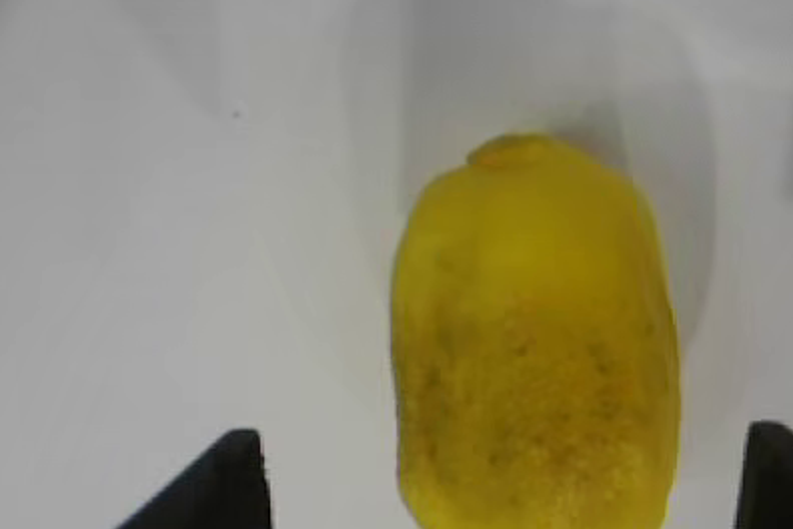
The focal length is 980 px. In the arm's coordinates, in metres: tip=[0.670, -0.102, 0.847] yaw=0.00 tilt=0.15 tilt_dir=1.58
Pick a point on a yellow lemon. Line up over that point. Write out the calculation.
Yellow lemon: pixel (535, 365)
Spot straight below the gripper: (498, 471)
Error right in the picture ≈ 0.004 m
Error up in the picture ≈ 0.014 m
Picture right, in the arm's axes = (cos(yaw), sin(yaw)) = (cos(0.00), sin(0.00)) = (1.000, 0.000)
Picture up, in the arm's axes = (-sin(yaw), cos(yaw)) = (0.000, 1.000)
Move = error right × picture right + error up × picture up = 0.004 × (1.000, 0.000) + 0.014 × (0.000, 1.000) = (0.004, 0.014) m
Target = tip + move = (0.670, -0.102) + (0.004, 0.014) = (0.674, -0.088) m
Distance to move = √(0.004² + 0.014²) = 0.015 m
Lined up before the move (within 0.02 m)? 0.015 < 0.02, so yes
